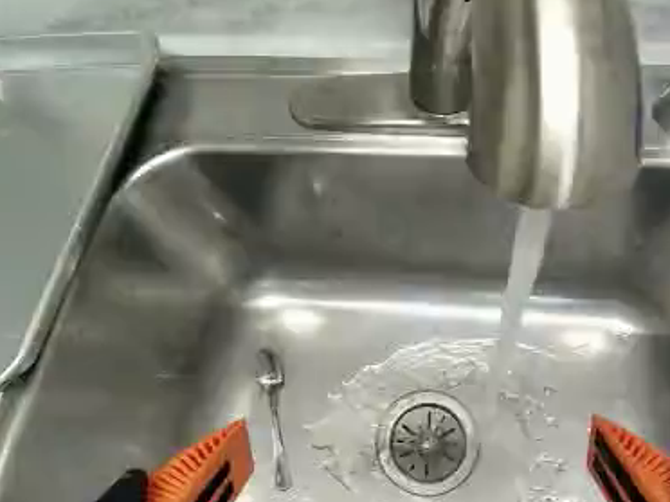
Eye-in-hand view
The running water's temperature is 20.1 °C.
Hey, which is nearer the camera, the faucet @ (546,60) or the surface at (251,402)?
faucet @ (546,60)
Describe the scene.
A metal sink is seen from above, with water running from a faucet near a round drain. A small spoon lies in the basin to the left of the drain, and a metal tray-like surface sits beside the sink. Two orange and black gripper fingers show at the bottom edge.
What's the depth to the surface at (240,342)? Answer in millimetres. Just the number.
489
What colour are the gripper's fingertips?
Orange and black
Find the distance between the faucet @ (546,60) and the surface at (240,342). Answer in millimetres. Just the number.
438
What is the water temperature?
20.1 °C
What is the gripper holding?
The gripper isn't holding anything; its fingers are open.
